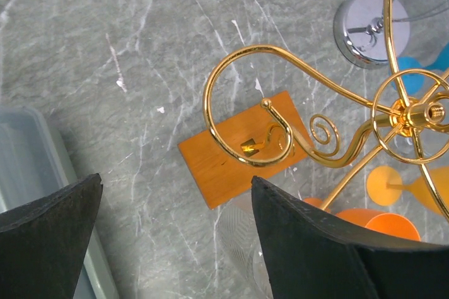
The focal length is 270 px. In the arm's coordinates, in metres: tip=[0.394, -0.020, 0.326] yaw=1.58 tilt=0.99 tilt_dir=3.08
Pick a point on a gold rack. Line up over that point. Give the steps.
Gold rack: pixel (414, 114)
Going straight down, the gripper lands at: (161, 177)
Gap right in the picture ≈ 0.136 m
Gap up in the picture ≈ 0.040 m
Picture right, in the arm's axes = (cos(yaw), sin(yaw)) = (cos(1.58), sin(1.58)) = (-0.009, 1.000)
Picture up, in the arm's axes = (-sin(yaw), cos(yaw)) = (-1.000, -0.009)
Move = gap right · picture right + gap up · picture up = 0.136 · (-0.009, 1.000) + 0.040 · (-1.000, -0.009) = (-0.041, 0.136) m
Target = tip + move = (0.394, -0.020) + (-0.041, 0.136) = (0.353, 0.116) m
Distance to move = √((-0.041)² + 0.136²) = 0.142 m
Lined up before moving (within 0.02 m)? 0.142 ≥ 0.02, so no
